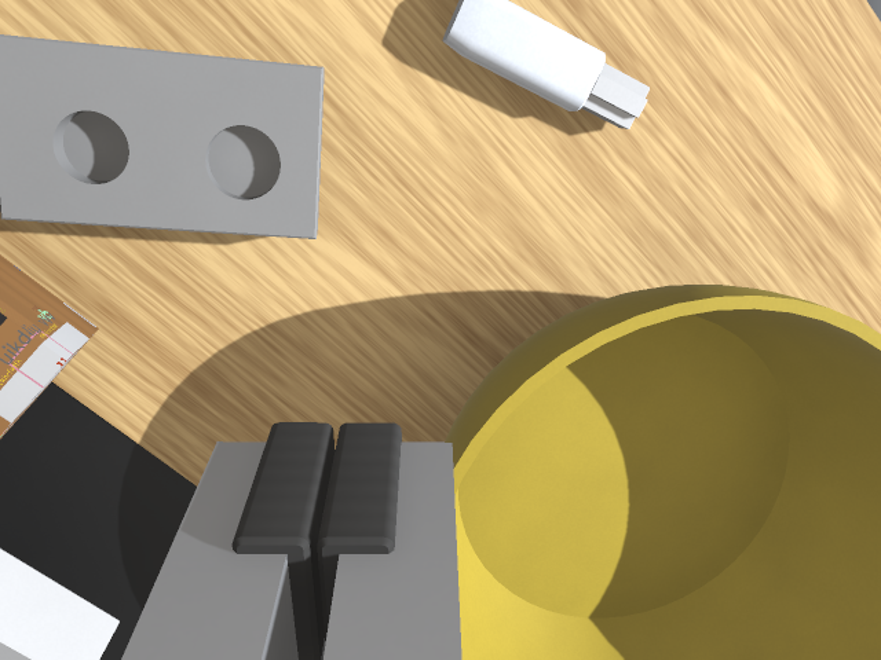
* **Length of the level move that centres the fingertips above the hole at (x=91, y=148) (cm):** 6.3
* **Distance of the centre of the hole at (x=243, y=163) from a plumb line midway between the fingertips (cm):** 3.4
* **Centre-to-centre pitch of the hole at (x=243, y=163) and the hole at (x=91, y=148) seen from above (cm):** 3.4
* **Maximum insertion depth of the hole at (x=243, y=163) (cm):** 0.5
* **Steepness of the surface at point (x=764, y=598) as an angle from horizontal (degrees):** 67
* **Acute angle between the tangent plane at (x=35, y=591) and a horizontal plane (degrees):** 73
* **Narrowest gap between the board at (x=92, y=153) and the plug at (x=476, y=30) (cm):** 3.1
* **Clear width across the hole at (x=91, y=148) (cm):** 1.7
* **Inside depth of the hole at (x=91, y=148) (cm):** 0.7
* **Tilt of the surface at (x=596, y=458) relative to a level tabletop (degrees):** 0
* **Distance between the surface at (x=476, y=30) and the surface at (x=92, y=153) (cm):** 9.7
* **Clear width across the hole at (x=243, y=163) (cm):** 1.8
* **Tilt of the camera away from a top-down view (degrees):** 20
